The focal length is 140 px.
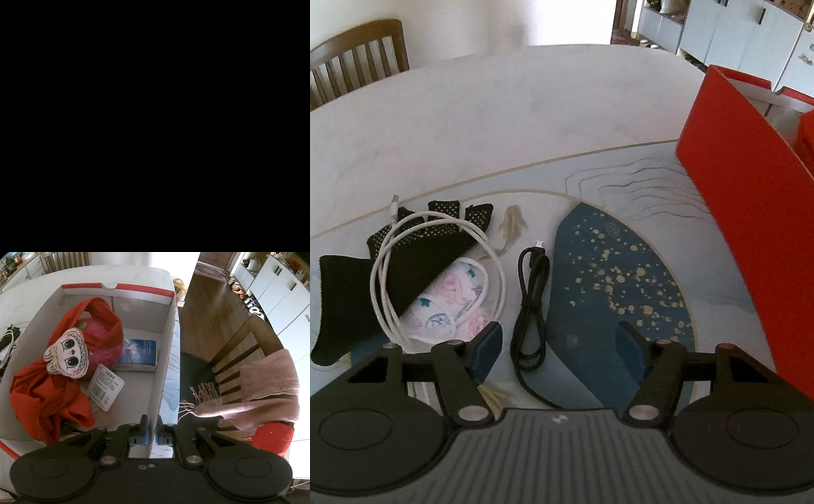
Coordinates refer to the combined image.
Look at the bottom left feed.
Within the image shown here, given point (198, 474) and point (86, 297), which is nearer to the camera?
point (198, 474)

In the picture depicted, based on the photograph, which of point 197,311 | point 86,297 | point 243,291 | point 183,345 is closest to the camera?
point 86,297

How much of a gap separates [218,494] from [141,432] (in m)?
0.070

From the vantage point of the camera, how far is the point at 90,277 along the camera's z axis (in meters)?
0.338

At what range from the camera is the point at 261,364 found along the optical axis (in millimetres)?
343

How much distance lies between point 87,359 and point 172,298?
15.3cm

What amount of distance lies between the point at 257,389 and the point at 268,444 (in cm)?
17.5

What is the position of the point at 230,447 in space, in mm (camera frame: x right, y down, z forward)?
(39, 31, 60)

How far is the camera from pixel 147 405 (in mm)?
227

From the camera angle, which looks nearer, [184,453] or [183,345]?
[184,453]

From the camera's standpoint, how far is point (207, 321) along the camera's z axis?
50.85 inches

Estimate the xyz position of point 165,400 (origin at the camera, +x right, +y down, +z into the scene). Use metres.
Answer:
(0.022, 0.027, 0.240)

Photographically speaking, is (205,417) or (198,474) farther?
(205,417)

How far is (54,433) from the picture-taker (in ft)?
0.441

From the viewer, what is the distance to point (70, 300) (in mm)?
207

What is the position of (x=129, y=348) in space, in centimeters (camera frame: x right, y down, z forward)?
(-3.6, -5.8, 22.4)

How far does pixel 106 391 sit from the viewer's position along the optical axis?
164 millimetres

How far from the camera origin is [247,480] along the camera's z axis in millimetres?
36

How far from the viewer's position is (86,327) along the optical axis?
5.94 inches

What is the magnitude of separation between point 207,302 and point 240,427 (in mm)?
1558

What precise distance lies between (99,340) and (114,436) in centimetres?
11.4

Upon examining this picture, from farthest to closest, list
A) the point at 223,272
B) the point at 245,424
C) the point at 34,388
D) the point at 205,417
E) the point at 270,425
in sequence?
the point at 223,272 > the point at 205,417 > the point at 245,424 > the point at 270,425 > the point at 34,388
